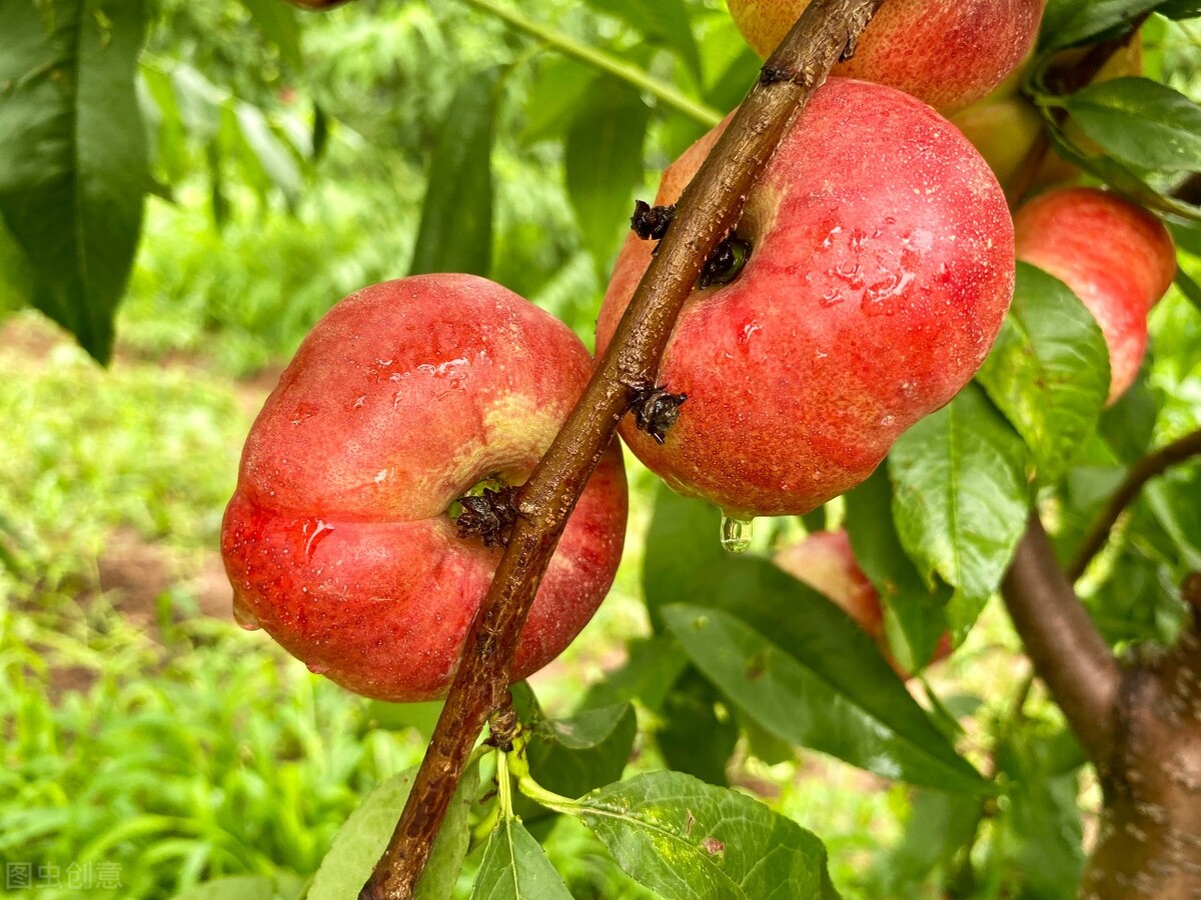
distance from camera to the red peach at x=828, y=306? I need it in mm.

About 232 millimeters

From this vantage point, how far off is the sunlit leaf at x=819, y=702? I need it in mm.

About 336 millimeters

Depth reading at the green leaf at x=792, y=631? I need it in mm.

About 348 millimeters

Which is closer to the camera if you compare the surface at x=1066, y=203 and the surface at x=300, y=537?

The surface at x=300, y=537

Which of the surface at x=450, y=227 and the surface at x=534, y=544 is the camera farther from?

The surface at x=450, y=227

